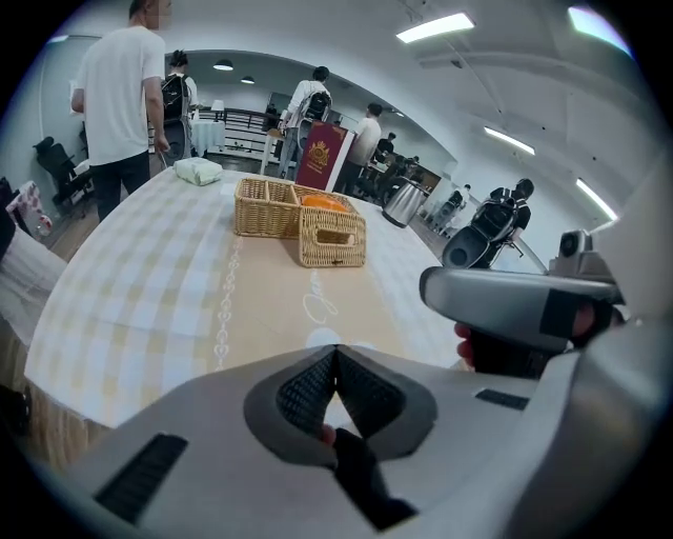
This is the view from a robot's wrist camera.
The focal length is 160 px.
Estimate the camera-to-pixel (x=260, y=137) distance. Roughly 2.57 m
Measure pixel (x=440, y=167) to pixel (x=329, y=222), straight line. Roughly 5.54 m
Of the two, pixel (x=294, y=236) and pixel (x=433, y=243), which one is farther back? Pixel (x=433, y=243)
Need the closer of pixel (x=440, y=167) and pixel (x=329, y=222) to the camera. Pixel (x=329, y=222)
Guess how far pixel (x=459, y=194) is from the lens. Roughly 3.53 m
